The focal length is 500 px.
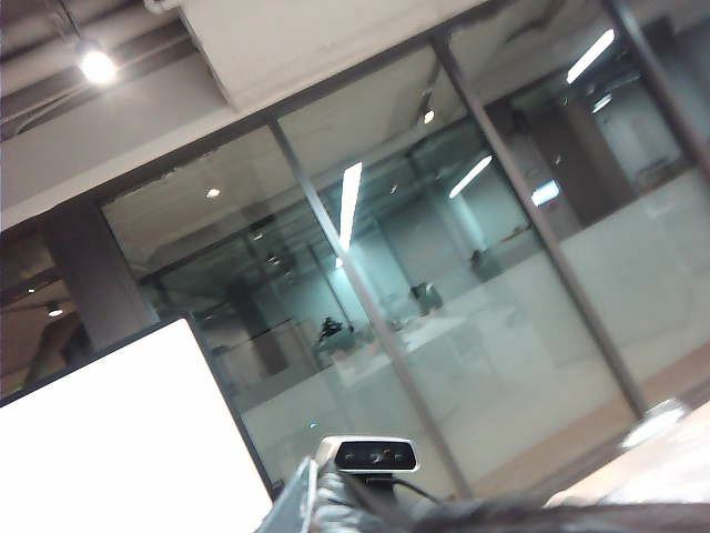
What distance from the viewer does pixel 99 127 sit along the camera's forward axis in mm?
2693

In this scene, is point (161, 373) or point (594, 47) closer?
point (161, 373)

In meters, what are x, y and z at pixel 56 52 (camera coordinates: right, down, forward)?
(-1.558, -1.082, 2.577)

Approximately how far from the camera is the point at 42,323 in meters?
3.210

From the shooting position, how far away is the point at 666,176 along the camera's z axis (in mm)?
3115

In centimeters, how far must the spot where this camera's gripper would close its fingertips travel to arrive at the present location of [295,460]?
287.0

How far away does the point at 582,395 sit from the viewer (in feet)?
9.255

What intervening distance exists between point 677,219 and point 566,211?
0.608m

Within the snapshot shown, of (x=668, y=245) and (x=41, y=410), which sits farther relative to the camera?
(x=668, y=245)

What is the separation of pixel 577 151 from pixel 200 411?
2.928 metres

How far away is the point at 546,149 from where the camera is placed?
3184 millimetres

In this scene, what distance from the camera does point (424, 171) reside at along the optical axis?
11.000ft

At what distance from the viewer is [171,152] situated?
2758 millimetres

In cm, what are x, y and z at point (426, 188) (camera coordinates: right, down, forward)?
(43.1, -50.8, 333.7)

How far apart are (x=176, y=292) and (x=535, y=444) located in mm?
2324

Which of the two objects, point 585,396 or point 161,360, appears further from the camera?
point 585,396

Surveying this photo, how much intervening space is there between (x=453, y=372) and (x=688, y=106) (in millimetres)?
2174

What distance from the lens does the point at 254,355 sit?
2.998m

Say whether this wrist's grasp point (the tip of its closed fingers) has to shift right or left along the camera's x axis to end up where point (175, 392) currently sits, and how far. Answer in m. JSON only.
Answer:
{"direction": "left", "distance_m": 0.364}

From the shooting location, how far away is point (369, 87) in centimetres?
303.6

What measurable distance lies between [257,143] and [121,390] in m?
2.208

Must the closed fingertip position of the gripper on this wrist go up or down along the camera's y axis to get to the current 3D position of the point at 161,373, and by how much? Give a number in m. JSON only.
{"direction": "down", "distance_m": 0.184}

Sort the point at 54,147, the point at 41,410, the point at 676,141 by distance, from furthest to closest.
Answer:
1. the point at 676,141
2. the point at 54,147
3. the point at 41,410

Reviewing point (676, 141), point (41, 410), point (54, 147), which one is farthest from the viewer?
point (676, 141)

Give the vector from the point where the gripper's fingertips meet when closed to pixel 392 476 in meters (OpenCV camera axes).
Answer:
(0.033, 0.127, 0.297)

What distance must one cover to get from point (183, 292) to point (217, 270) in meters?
0.254

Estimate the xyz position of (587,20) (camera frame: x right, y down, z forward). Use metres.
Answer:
(1.462, -1.580, 3.278)
